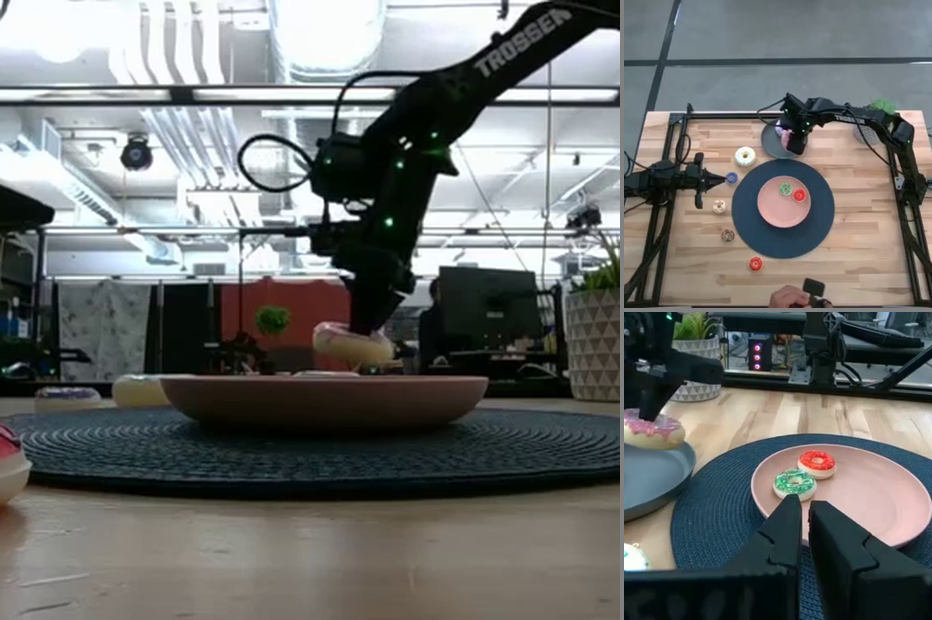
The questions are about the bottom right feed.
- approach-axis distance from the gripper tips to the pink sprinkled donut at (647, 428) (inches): 9.5
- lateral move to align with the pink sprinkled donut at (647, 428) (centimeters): left by 16.8
